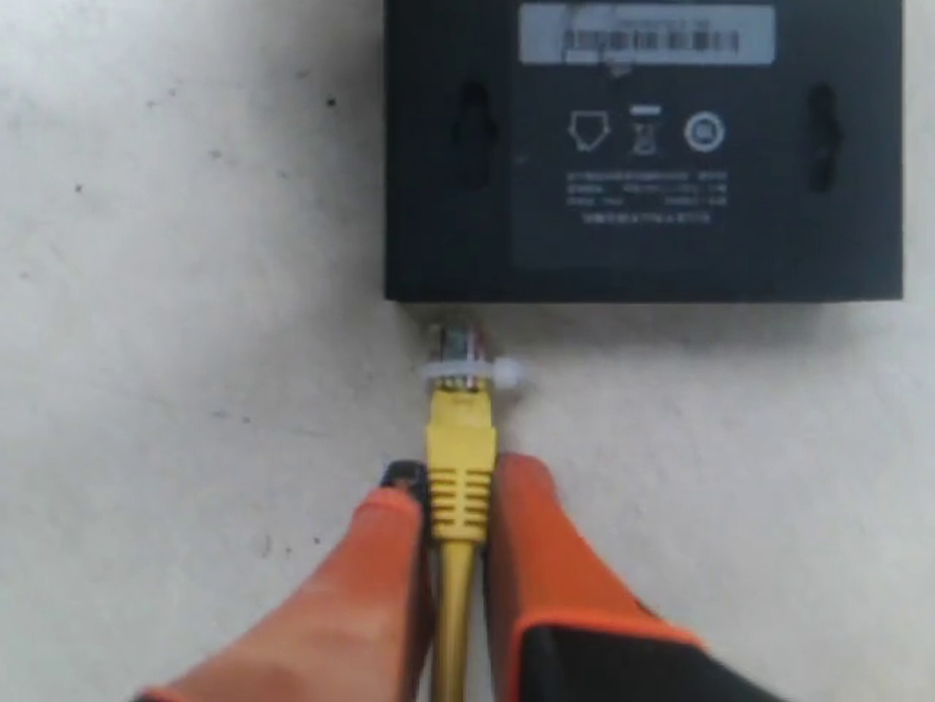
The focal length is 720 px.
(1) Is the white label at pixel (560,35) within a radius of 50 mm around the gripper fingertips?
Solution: no
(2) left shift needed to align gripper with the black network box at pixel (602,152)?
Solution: no
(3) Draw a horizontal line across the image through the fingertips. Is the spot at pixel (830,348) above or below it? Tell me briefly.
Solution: In the image, the spot at pixel (830,348) is above the fingertips.
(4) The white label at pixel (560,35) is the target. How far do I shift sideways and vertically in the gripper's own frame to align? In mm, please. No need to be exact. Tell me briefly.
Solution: Go 16 mm right and 74 mm up.
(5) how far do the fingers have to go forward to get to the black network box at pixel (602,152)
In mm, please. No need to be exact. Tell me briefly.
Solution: Looks like 13 mm.
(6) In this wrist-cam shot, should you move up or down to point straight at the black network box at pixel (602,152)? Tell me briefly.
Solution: Up.
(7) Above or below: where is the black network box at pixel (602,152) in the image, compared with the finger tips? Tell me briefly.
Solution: The black network box at pixel (602,152) appears above the finger tips in the image.
